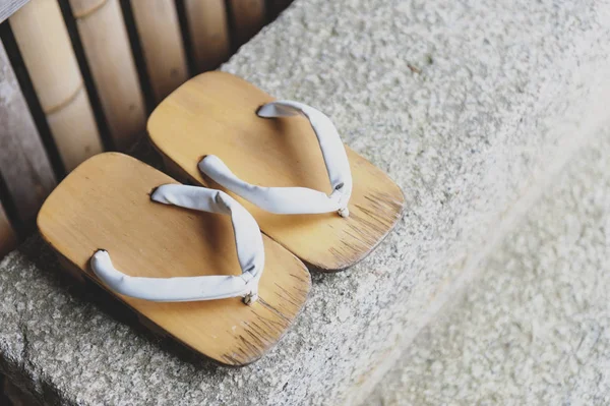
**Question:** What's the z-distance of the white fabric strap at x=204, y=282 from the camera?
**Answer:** 89.2 centimeters

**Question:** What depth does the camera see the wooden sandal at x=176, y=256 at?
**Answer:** 94.5 centimeters

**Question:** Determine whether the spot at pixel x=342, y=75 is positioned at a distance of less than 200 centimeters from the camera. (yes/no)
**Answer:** Yes

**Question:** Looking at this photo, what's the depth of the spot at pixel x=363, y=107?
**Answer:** 107.2 centimeters

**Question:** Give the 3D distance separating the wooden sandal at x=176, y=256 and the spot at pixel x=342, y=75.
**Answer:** 26.9 centimeters

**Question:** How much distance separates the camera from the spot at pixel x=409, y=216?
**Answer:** 101.0 centimeters

